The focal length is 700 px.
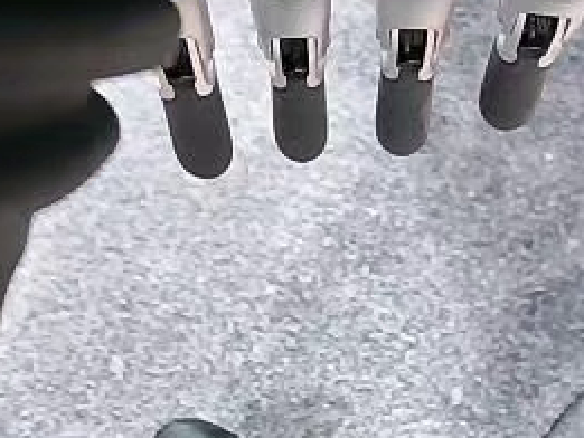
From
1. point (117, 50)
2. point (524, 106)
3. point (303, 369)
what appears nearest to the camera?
point (117, 50)

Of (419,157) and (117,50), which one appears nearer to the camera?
(117,50)

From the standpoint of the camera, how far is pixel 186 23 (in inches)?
5.48

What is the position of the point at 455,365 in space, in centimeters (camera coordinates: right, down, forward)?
(14.5, 13.0, 60.6)

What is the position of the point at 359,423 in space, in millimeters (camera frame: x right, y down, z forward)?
(57, 175, 585)

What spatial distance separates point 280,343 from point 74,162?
21.56 inches

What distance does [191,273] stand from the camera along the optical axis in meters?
0.62

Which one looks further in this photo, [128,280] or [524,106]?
[128,280]

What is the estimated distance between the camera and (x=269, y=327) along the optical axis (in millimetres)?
609

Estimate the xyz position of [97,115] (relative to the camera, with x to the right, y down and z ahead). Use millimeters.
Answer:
(-19, -10, 74)

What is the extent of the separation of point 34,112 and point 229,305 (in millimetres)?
558

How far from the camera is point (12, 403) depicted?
57.8 cm

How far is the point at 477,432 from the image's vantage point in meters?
0.59

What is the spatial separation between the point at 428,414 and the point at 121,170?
0.34 meters

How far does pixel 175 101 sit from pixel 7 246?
0.10 meters

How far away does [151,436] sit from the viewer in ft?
1.89

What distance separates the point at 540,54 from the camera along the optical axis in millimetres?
158

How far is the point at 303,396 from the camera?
23.26 inches

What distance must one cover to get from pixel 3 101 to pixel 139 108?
24.59 inches

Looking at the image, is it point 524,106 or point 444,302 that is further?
point 444,302

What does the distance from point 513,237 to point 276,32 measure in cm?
54.3

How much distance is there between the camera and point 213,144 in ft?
0.57

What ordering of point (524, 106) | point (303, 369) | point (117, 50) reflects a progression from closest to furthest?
1. point (117, 50)
2. point (524, 106)
3. point (303, 369)
